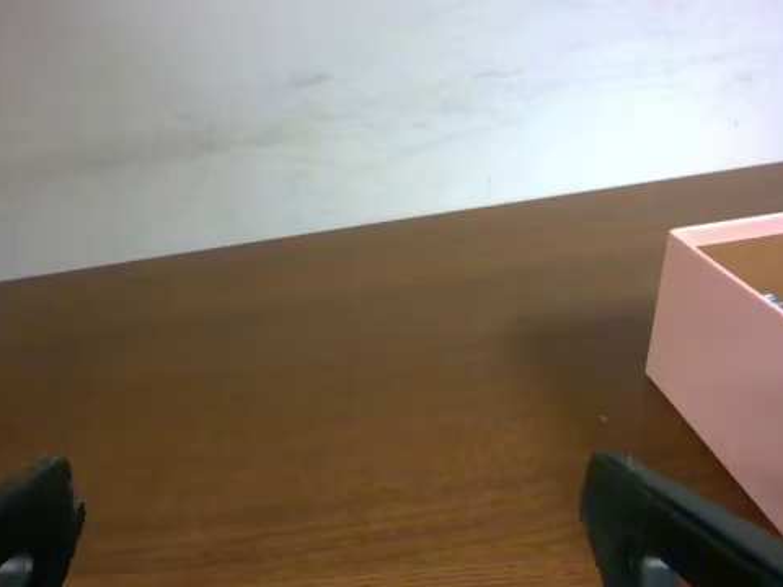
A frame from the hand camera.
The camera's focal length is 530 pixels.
Give the straight-line distance between the box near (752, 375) and the tool tip. Measure in cm. Return JSON.
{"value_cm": 23.4}
